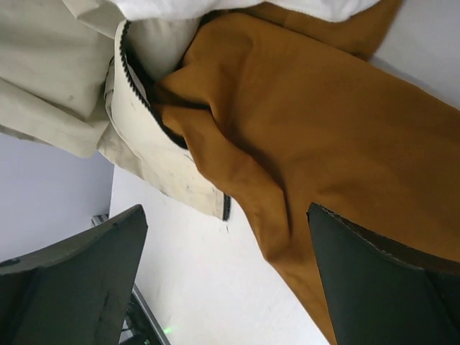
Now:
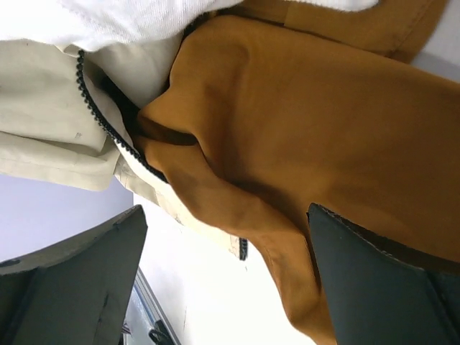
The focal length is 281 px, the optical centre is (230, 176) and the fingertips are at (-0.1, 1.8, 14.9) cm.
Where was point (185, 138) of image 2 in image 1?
[198, 105]
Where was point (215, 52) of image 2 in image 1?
[228, 39]
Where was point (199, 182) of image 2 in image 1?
[207, 139]
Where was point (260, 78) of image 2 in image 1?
[260, 65]
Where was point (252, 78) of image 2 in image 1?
[253, 64]
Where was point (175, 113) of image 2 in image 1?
[194, 83]
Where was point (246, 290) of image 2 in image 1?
[226, 247]
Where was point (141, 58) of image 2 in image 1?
[167, 37]
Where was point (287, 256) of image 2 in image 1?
[267, 209]
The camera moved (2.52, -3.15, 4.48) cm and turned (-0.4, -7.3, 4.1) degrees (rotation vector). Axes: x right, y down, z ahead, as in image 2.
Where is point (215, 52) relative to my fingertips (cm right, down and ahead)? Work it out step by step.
Same point in image 1: (228, 39)
Lens distortion: small
With the camera's turn undone = (228, 39) rotated by (0.4, 7.3, -4.1) degrees = (254, 35)
Parallax in x = 254 - 215 = 39 px
Pixels from centre = 254 - 230 = 24 px
Depth = (focal length × move right - pixels from centre × move ahead) / parallax = (281 × 2.52 - 24 × 4.48) / 39 = (708.12 - 107.52) / 39 = 600.6 / 39 = 15.4 cm
Right of the camera = (x - centre x) × depth / focal length = (215 - 230) × 15.4 / 281 = -0.8 cm
Down from the camera = (y - centre y) × depth / focal length = (52 - 176) × 15.4 / 281 = -6.8 cm
Offset = (right, down, depth) - fingertips = (-0.8, -6.8, 15.4) - (-0.1, 1.8, 14.9) = (-0.7, -8.6, 0.5) cm
Is that point where the fingertips would close? no
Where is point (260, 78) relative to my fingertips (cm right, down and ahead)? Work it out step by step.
Same point in image 1: (260, 65)
Lens distortion: small
With the camera's turn undone = (260, 65) rotated by (0.4, 7.3, -4.1) degrees = (289, 57)
Parallax in x = 289 - 260 = 29 px
Pixels from centre = 289 - 230 = 59 px
Depth = (focal length × move right - pixels from centre × move ahead) / parallax = (281 × 2.52 - 59 × 4.48) / 29 = (708.12 - 264.32) / 29 = 443.8 / 29 = 15.3 cm
Right of the camera = (x - centre x) × depth / focal length = (260 - 230) × 15.3 / 281 = 1.6 cm
Down from the camera = (y - centre y) × depth / focal length = (78 - 176) × 15.3 / 281 = -5.3 cm
Offset = (right, down, depth) - fingertips = (1.6, -5.3, 15.3) - (-0.1, 1.8, 14.9) = (1.7, -7.1, 0.4) cm
Is that point where the fingertips would close? no
